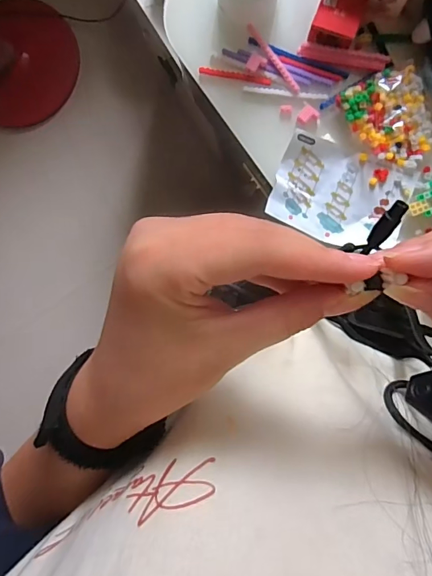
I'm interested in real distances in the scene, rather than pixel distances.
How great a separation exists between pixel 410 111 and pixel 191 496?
1.672ft

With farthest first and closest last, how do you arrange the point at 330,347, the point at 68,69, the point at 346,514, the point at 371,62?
1. the point at 68,69
2. the point at 371,62
3. the point at 330,347
4. the point at 346,514

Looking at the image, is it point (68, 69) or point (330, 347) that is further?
point (68, 69)

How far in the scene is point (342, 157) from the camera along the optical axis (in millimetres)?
542

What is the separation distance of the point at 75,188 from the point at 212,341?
1296mm

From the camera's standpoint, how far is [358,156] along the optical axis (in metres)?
0.536

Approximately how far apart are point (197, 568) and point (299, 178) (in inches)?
18.29

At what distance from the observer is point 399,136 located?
0.516 metres

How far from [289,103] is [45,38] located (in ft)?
3.429

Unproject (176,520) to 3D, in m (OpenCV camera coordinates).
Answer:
(-0.016, 0.088, 0.173)

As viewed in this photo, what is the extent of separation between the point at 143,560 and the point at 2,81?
4.697 ft

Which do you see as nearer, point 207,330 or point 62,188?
point 207,330

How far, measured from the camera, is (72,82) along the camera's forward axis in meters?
1.302

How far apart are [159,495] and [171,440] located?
2.9cm

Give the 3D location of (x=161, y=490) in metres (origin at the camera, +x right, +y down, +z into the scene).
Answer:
(-0.023, 0.082, 0.183)

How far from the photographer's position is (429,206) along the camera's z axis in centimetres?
52.2

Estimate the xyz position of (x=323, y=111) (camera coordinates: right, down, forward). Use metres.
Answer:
(0.139, -0.231, 0.536)

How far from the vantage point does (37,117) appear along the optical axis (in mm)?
1322

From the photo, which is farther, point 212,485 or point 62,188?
point 62,188

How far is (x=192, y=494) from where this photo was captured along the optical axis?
180 millimetres

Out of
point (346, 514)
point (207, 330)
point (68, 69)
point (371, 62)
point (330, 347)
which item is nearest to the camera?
point (207, 330)

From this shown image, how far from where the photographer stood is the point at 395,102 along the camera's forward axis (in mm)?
506

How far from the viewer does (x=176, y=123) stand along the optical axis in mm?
1275
